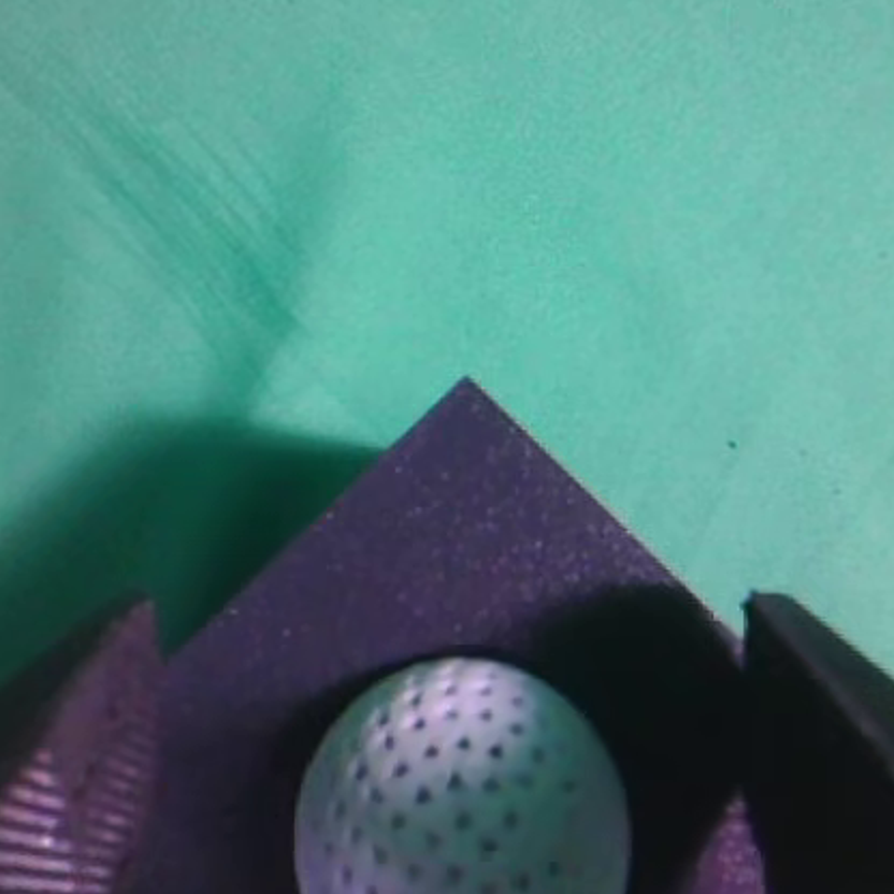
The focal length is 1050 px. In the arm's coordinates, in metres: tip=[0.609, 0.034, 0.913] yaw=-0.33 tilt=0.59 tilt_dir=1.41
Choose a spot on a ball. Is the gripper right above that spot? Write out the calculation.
Ball: pixel (465, 791)
Going straight down, the gripper lands at: (455, 578)
Error right in the picture ≈ 0.002 m
Error up in the picture ≈ -0.022 m
Picture right, in the arm's axes = (cos(yaw), sin(yaw)) = (cos(-0.33), sin(-0.33)) = (0.946, -0.324)
Picture up, in the arm's axes = (-sin(yaw), cos(yaw)) = (0.324, 0.946)
Move = error right * picture right + error up * picture up = 0.002 * (0.946, -0.324) + (-0.022) * (0.324, 0.946) = (-0.005, -0.021) m
Target = tip + move = (0.609, 0.034) + (-0.005, -0.021) = (0.604, 0.013) m
Distance to move = sqrt((-0.005)^2 + (-0.021)^2) = 0.022 m
Lined up (within 0.02 m)? 0.022 >= 0.02, so no
